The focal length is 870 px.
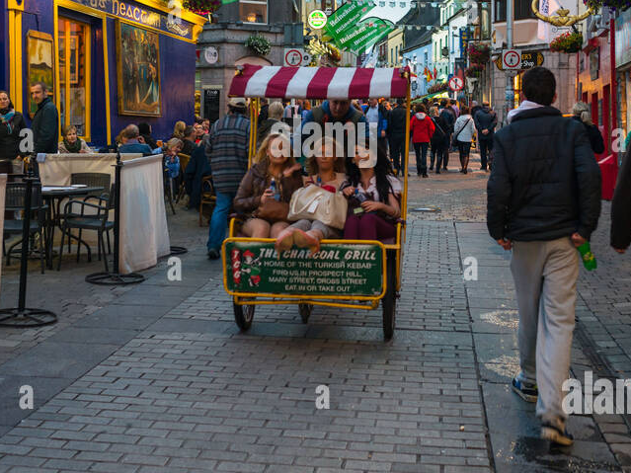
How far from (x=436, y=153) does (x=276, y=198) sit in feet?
61.5

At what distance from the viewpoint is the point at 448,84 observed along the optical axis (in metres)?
60.7

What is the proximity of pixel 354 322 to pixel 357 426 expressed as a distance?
8.71 ft

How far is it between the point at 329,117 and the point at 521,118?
3.03 m

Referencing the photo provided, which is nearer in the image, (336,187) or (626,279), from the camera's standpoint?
(336,187)

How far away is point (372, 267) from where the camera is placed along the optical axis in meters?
6.54

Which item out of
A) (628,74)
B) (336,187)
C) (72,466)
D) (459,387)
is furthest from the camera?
(628,74)

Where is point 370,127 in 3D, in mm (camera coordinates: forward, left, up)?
(7314, -469, 922)

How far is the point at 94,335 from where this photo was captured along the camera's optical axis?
6.85 metres

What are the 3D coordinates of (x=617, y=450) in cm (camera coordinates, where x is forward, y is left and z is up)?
(450, -155, -109)

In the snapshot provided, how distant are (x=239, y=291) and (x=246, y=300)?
16cm

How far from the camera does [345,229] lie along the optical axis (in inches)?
265

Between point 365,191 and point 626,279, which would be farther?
point 626,279

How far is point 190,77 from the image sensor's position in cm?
2384

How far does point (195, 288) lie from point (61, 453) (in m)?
4.47

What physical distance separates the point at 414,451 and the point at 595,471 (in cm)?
88

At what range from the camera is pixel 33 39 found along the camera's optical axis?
15521 mm

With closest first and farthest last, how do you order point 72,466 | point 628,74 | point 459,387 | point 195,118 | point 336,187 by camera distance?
1. point 72,466
2. point 459,387
3. point 336,187
4. point 628,74
5. point 195,118

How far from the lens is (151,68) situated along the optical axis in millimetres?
20857

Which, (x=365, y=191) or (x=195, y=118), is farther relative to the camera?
(x=195, y=118)

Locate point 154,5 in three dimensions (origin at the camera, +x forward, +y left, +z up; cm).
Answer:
(2092, 392, 563)

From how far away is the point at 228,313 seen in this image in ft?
25.5

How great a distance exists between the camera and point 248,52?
33.8 m
